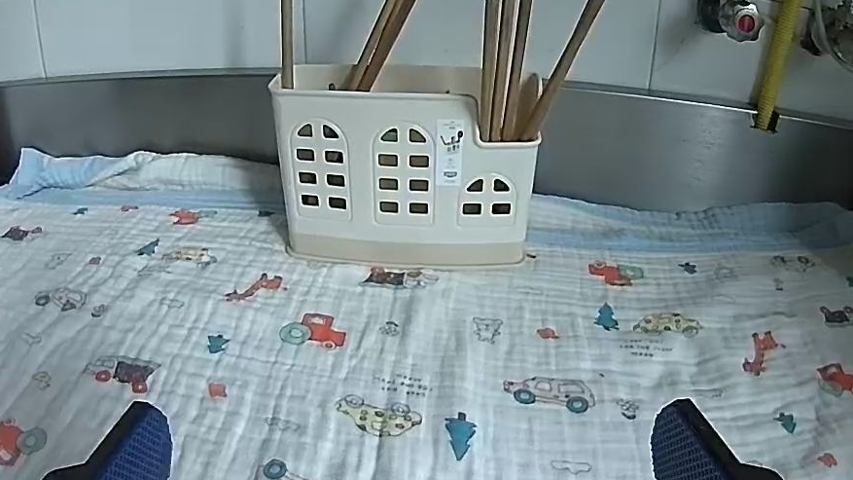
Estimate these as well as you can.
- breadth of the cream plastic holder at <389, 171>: 18.7cm
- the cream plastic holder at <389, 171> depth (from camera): 42.8cm
